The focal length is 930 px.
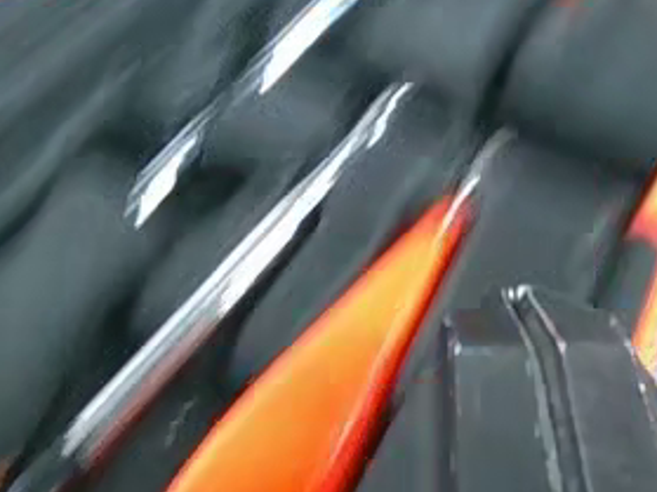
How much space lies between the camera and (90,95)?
15.6cm

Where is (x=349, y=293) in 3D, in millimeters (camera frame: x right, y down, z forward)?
(3, 7, 133)

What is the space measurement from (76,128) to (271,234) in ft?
0.121

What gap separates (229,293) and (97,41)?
54 mm

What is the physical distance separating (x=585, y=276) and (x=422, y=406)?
0.067 metres

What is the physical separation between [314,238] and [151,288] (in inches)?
0.96

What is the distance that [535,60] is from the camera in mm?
170

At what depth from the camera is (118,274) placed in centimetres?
13.4

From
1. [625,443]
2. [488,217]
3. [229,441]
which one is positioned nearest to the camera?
[625,443]

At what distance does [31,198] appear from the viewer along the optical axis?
5.63 inches

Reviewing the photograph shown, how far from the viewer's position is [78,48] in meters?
0.159

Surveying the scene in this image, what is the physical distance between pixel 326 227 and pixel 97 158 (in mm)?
37

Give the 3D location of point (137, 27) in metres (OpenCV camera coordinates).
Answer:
(-0.032, -0.038, 0.166)

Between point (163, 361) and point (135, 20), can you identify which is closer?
point (163, 361)

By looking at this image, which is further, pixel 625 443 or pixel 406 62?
pixel 406 62

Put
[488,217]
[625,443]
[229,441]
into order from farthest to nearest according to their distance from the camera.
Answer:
1. [488,217]
2. [229,441]
3. [625,443]

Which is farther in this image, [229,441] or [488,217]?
[488,217]

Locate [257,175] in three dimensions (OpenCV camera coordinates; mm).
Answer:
(-11, -11, 149)

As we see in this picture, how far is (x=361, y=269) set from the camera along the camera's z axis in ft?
0.448

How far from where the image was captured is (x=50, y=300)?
130mm

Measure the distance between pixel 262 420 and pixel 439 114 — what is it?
0.067 metres

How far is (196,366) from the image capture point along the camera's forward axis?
5.03 inches

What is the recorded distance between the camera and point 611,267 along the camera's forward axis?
0.443ft
